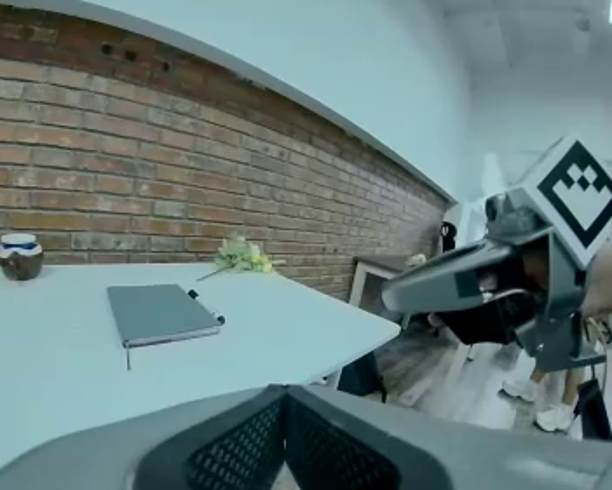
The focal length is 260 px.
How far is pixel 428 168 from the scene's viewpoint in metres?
1.981

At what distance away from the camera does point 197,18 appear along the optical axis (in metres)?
0.616

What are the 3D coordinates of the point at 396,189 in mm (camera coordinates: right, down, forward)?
(683, -422, 1931)

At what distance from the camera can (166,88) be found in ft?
2.378

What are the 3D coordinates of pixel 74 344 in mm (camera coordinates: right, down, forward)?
(-305, 130, 260)

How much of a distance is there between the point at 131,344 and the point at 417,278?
13.88 inches

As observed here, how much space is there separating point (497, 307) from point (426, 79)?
2160 mm

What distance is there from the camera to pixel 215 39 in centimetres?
67.2

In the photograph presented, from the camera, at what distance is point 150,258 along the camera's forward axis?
798mm

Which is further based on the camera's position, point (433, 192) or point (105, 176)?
point (433, 192)

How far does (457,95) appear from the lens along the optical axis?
230.3 cm

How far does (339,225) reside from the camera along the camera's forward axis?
59.34 inches

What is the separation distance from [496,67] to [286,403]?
3844 mm

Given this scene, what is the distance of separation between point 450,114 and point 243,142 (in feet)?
7.210

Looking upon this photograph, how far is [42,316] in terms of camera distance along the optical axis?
28.9cm

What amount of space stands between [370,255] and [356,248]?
0.656ft

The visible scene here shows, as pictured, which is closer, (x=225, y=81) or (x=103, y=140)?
(x=103, y=140)

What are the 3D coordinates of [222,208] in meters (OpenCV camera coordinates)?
(-0.316, -0.141, 0.963)

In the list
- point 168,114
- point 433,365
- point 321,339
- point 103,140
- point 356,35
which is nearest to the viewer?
point 321,339

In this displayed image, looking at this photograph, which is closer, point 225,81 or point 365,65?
point 225,81

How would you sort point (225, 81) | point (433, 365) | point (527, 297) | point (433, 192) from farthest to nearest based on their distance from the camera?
point (433, 192) > point (433, 365) > point (225, 81) > point (527, 297)

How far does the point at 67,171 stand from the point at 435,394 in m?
2.164

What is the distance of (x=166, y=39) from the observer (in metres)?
0.621
